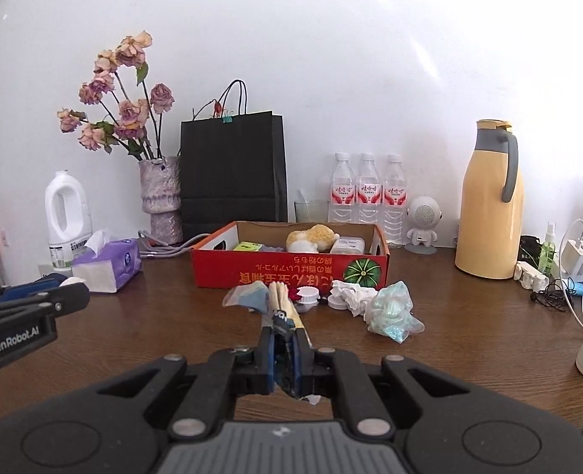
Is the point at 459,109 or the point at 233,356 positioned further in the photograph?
the point at 459,109

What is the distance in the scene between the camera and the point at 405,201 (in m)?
0.696

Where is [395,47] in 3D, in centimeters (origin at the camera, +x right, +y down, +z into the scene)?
(25.8, -47.6, 64.9)

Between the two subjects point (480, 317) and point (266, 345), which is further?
point (480, 317)

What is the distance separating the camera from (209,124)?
703mm

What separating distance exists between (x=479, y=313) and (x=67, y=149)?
4.321 feet

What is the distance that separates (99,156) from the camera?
90.6cm

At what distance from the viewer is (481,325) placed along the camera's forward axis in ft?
1.220

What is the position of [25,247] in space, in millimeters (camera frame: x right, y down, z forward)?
(-1309, 23, 1136)

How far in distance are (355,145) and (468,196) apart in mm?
306

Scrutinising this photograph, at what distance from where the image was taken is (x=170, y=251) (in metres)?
0.707

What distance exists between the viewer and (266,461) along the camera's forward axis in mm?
44

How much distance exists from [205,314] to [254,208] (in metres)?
0.334

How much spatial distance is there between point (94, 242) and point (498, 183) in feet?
2.438

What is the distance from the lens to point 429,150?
0.698 meters

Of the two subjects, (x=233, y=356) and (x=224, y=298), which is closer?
(x=233, y=356)

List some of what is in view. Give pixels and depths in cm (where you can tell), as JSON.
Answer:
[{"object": "yellow plush toy", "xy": [310, 237], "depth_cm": 62.8}, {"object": "pale blue bag", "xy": [394, 311], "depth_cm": 34.9}, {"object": "red box", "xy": [290, 279]}, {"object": "crumpled blue-and-tan wrapper", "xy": [277, 297]}]

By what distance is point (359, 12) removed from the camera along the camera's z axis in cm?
64.1
